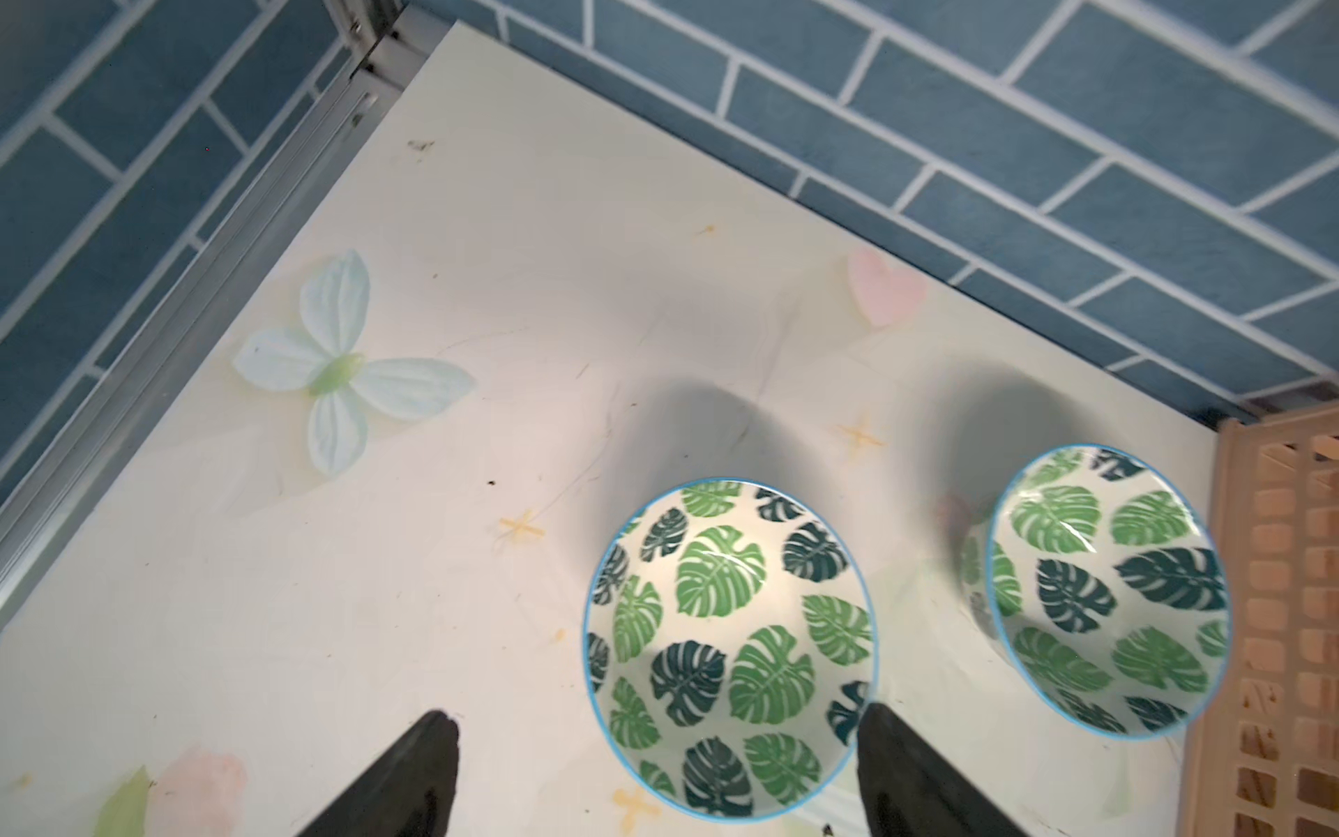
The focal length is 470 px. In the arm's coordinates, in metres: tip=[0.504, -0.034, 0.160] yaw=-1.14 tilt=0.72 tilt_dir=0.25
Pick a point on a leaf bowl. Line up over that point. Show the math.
Leaf bowl: at (732, 643)
Where the gripper would land: (615, 625)
Error right in the picture ≈ 0.061 m
Error up in the picture ≈ -0.011 m
Picture right, in the arm's axes = (cos(yaw), sin(yaw)) = (cos(-1.14), sin(-1.14)) = (0.418, -0.909)
Picture up, in the arm's axes = (-sin(yaw), cos(yaw)) = (0.909, 0.418)
Move = error right × picture right + error up × picture up = 0.061 × (0.418, -0.909) + (-0.011) × (0.909, 0.418) = (0.015, -0.060) m
New position = tip + move = (0.504, -0.034) + (0.015, -0.060) = (0.519, -0.094) m
Length of the move = √(0.015² + (-0.060)²) = 0.062 m
Lined up to begin with (within 0.02 m)? 0.062 ≥ 0.02, so no
